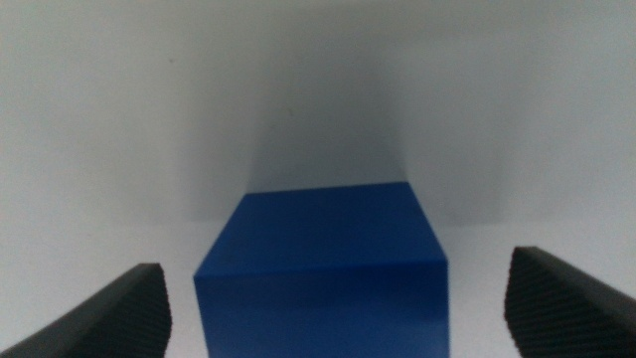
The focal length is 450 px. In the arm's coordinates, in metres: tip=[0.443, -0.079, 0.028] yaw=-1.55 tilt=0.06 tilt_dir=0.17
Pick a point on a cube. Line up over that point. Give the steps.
Cube: pixel (323, 270)
Spot straight below the gripper: (332, 296)
Error right in the picture ≈ -0.003 m
Error up in the picture ≈ 0.011 m
Picture right, in the arm's axes = (cos(yaw), sin(yaw)) = (cos(-1.55), sin(-1.55)) = (0.021, -1.000)
Picture up, in the arm's axes = (-sin(yaw), cos(yaw)) = (1.000, 0.021)
Move = error right * picture right + error up * picture up = -0.003 * (0.021, -1.000) + 0.011 * (1.000, 0.021) = (0.011, 0.003) m
New position = tip + move = (0.443, -0.079) + (0.011, 0.003) = (0.454, -0.076) m
Distance to move = sqrt(0.011^2 + 0.003^2) = 0.011 m
Already lined up (within 0.02 m)? 0.011 < 0.02, so yes
